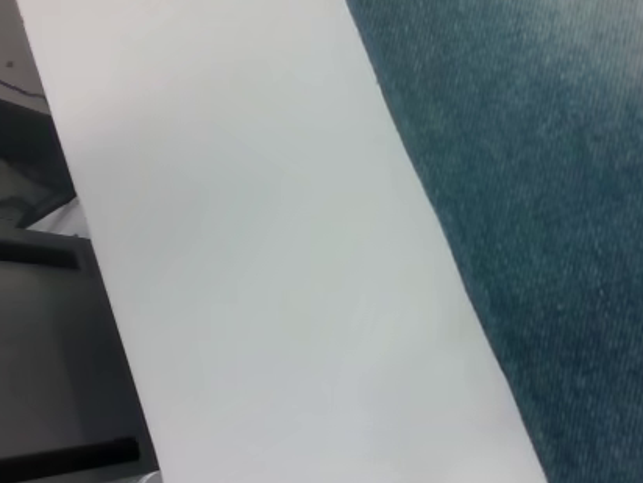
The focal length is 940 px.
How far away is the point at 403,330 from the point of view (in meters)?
0.224

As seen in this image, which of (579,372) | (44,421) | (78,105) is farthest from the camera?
(44,421)

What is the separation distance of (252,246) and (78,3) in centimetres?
9.3

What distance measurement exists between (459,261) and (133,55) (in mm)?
114

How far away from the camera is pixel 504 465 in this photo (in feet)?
0.692

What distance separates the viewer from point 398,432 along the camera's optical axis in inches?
8.76

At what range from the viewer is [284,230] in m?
0.241

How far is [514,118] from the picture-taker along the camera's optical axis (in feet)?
0.701

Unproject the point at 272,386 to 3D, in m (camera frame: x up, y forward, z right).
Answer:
(-0.037, 0.239, -0.012)

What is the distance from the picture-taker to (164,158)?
0.259m

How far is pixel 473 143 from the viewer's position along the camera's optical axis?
0.216m

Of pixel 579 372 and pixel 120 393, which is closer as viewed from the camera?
pixel 579 372

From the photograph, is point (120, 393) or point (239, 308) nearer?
point (239, 308)

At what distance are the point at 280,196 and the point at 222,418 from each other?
5.9cm

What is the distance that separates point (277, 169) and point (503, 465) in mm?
92

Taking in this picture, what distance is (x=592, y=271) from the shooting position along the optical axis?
0.202 m

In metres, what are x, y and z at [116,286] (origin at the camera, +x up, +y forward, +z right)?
(-0.013, 0.263, -0.057)

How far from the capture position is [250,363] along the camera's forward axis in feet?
0.794

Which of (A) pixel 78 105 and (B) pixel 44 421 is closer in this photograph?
(A) pixel 78 105

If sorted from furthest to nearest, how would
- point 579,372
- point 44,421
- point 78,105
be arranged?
point 44,421 → point 78,105 → point 579,372

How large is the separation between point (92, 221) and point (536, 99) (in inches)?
5.05

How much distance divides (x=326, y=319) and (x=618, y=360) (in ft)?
0.232

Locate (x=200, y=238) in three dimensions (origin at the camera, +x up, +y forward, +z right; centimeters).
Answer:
(0.1, 25.2, -3.2)
